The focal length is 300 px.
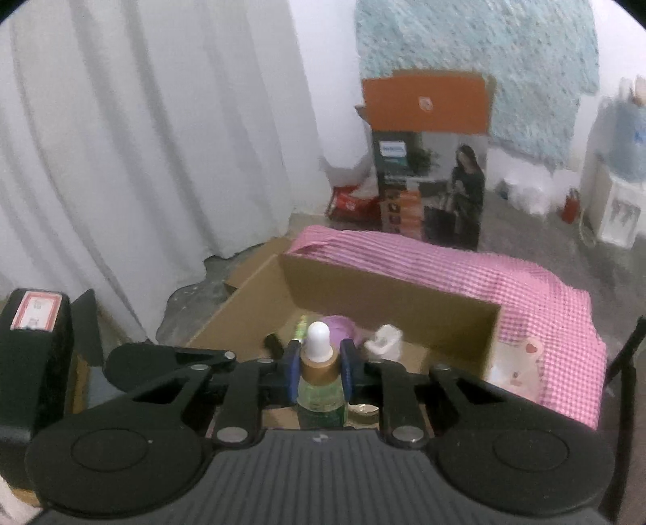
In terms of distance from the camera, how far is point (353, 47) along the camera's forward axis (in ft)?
4.206

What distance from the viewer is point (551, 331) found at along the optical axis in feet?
1.104

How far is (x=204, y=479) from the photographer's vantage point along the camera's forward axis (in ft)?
0.137

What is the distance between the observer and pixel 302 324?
0.434 meters

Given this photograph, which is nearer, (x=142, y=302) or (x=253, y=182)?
(x=142, y=302)

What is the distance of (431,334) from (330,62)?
137.2 cm

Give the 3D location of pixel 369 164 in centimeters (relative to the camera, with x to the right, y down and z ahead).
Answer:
(27.0, -65.5, 170.3)

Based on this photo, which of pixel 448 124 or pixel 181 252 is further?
pixel 181 252

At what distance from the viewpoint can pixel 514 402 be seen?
2.45 inches

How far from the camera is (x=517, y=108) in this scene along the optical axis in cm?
108.8

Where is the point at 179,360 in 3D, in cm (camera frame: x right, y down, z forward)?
(-8.9, 5.3, 16.6)

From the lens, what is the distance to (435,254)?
486mm

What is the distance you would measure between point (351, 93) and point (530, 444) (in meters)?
1.662

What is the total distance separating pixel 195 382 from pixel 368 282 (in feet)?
0.976

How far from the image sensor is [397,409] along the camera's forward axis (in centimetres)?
6.7

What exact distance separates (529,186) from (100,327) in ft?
6.234

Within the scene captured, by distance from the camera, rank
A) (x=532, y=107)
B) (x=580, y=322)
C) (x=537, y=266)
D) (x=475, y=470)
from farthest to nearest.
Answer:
(x=532, y=107) → (x=537, y=266) → (x=580, y=322) → (x=475, y=470)

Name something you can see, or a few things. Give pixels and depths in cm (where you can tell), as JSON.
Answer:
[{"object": "white bulb", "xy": [319, 337], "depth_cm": 12.0}, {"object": "open cardboard box", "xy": [384, 299], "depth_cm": 36.2}, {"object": "white plug adapter", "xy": [384, 341], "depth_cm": 34.4}, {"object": "green stick", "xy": [301, 327]}, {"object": "black tube", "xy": [273, 345], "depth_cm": 41.2}, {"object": "gold lid", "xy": [363, 410]}]
